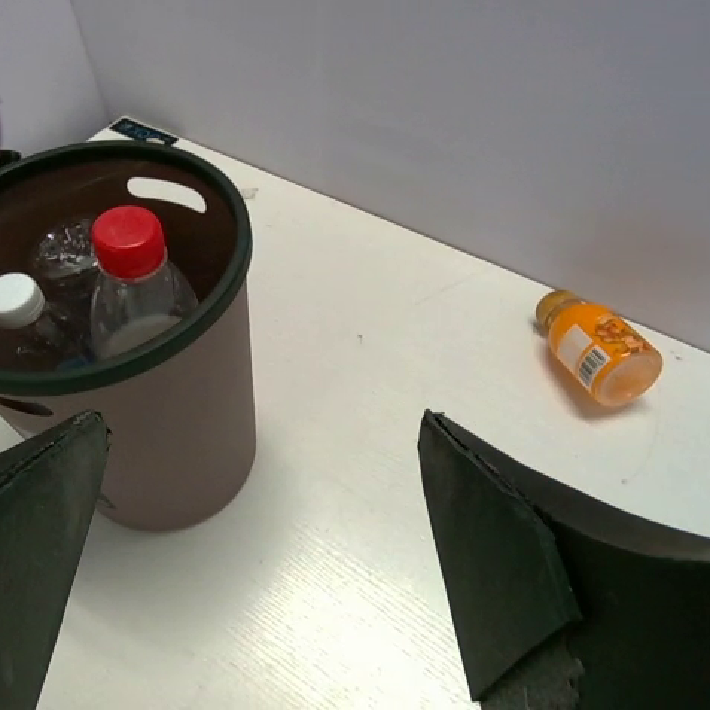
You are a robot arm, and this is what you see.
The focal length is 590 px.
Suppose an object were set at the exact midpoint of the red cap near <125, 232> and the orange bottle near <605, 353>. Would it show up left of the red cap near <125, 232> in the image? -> No.
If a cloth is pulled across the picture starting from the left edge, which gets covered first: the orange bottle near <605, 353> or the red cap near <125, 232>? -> The red cap.
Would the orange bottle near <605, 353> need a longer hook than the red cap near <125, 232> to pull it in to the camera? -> Yes.
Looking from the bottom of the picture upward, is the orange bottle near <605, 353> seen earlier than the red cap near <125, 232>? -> Yes.
